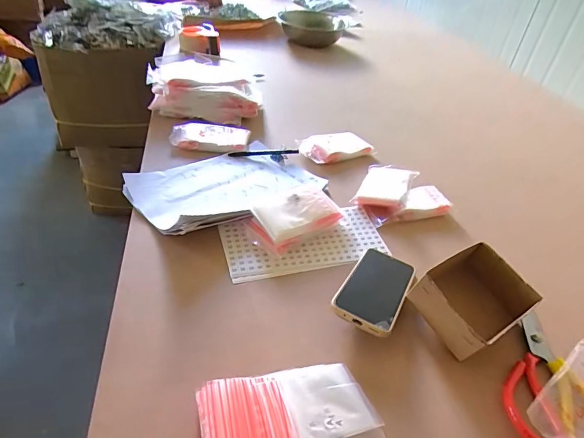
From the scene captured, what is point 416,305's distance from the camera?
1.592 ft

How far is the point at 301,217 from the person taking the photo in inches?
23.22

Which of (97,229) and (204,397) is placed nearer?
(204,397)

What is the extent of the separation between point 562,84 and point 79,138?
1.615 m

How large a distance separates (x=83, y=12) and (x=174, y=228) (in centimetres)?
107.0

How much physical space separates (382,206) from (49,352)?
114.3 centimetres

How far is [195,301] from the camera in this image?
0.500m

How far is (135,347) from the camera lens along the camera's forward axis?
1.455 ft

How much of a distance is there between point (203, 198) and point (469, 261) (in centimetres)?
42.5

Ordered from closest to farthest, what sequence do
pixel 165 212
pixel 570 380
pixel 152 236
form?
1. pixel 570 380
2. pixel 152 236
3. pixel 165 212

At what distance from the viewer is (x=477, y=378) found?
44.7 centimetres

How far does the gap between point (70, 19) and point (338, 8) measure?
4.093ft

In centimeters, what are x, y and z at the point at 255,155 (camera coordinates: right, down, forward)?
(-7.2, -12.5, 77.0)

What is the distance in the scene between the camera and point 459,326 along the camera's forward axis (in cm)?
43.6

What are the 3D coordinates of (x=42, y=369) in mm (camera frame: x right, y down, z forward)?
(-749, 451, 1168)

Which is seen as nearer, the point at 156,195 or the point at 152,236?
the point at 152,236

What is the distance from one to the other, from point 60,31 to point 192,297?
1122mm

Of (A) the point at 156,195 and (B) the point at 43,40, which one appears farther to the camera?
(B) the point at 43,40

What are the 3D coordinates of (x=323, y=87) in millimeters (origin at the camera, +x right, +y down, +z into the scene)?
(99, -417, 1230)

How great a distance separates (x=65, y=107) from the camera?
4.263 ft

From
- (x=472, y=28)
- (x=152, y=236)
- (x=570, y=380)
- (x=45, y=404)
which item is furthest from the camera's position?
(x=472, y=28)

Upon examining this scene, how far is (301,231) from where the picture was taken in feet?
1.899

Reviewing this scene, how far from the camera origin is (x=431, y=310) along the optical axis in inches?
18.36
